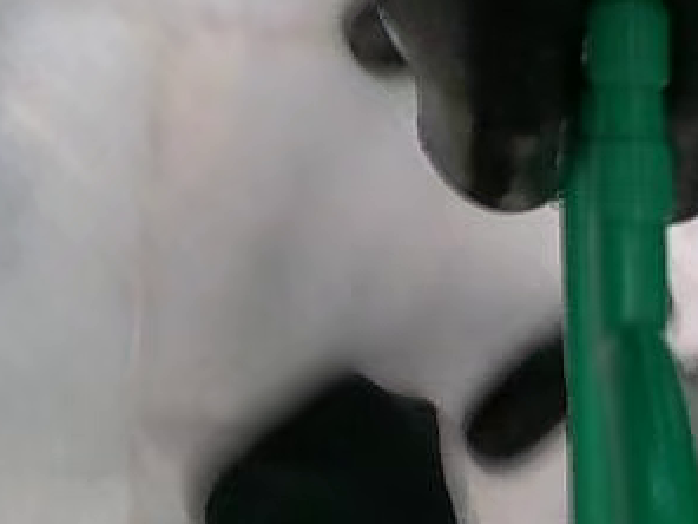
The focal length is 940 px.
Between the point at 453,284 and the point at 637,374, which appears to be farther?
the point at 453,284

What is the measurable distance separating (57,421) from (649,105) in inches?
26.19

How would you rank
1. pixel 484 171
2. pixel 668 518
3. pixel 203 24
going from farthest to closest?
pixel 203 24, pixel 484 171, pixel 668 518

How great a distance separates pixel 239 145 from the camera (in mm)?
662

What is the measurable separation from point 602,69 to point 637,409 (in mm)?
24

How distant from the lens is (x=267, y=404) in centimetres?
69.0

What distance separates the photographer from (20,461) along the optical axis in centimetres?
68.2

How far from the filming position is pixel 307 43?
655 mm

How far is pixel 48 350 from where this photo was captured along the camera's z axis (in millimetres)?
673

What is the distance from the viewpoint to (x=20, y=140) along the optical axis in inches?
25.70

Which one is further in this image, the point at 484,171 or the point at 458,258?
the point at 458,258

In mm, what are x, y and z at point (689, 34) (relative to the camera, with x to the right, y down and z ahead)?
(25, -17, 66)

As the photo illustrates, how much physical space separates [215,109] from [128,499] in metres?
0.28

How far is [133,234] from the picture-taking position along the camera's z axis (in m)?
0.67

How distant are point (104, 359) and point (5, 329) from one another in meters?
0.07

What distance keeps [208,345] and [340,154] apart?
0.534 ft

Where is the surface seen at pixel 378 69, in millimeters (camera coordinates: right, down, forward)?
(22, -134, 659)

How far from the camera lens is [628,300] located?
0.06 m

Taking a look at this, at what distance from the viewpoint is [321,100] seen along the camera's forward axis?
2.169 ft

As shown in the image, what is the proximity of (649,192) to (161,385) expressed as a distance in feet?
2.11

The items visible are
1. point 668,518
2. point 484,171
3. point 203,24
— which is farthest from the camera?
point 203,24

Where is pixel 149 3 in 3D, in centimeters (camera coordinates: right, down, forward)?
(-12.9, -17.0, 64.4)
